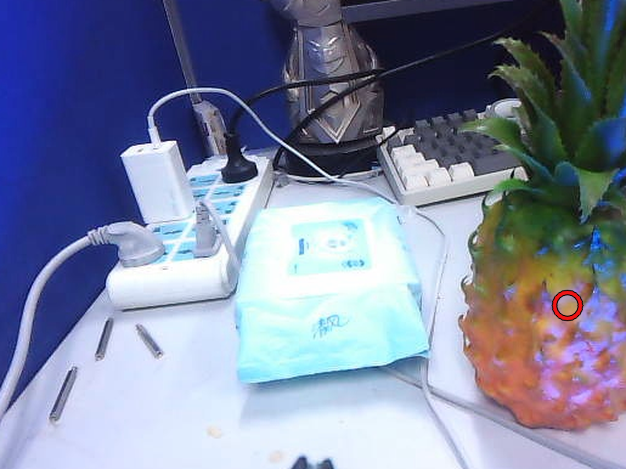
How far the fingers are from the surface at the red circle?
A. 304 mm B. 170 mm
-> B
